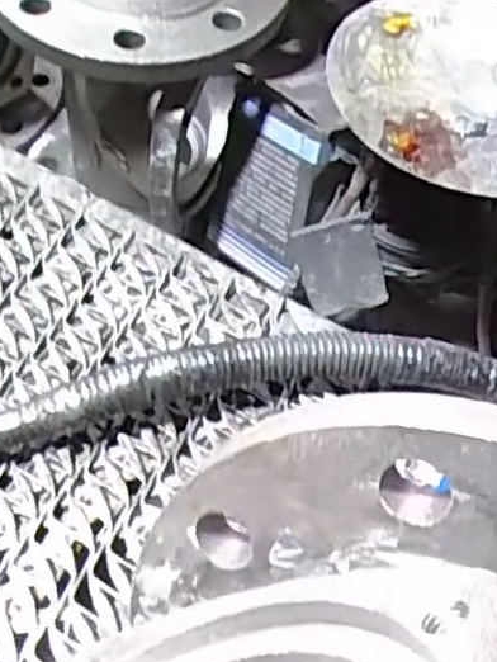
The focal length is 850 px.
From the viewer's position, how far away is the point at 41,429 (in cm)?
36.4

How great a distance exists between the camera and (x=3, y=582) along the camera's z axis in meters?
0.349

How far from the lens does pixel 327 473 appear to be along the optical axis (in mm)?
220

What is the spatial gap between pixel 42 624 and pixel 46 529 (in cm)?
3.8

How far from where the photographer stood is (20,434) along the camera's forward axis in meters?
0.365

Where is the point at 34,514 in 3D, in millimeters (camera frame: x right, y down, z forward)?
(-89, 77, 364)

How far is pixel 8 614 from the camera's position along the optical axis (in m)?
0.342

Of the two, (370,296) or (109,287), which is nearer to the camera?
(109,287)

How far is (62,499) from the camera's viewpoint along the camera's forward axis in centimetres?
36.9

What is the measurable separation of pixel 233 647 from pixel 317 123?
1.248ft

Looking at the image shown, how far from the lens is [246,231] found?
0.615 meters

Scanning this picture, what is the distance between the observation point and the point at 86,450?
0.381m

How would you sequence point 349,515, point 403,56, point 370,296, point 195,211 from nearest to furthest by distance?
point 349,515 → point 403,56 → point 370,296 → point 195,211

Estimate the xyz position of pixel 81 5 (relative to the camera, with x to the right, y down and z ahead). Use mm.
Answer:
(-97, -190, 495)

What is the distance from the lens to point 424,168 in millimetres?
433

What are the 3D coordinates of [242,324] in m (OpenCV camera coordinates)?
(-0.003, -0.004, 0.419)

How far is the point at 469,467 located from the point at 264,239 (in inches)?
16.23

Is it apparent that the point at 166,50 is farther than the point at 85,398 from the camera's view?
Yes

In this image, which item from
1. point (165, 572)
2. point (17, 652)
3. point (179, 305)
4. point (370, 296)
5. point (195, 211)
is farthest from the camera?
point (195, 211)

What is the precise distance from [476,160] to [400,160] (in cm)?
4.1

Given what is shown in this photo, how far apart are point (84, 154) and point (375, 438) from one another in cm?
47.5

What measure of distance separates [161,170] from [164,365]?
21.6 cm

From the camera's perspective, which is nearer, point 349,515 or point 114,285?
point 349,515
